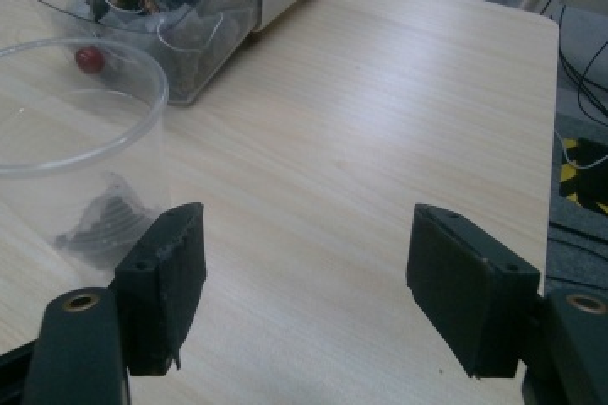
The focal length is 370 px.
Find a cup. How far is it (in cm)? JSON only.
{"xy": [41, 118], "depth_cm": 13.8}
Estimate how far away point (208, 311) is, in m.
0.17
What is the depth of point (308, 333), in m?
0.17
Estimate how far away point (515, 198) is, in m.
0.23
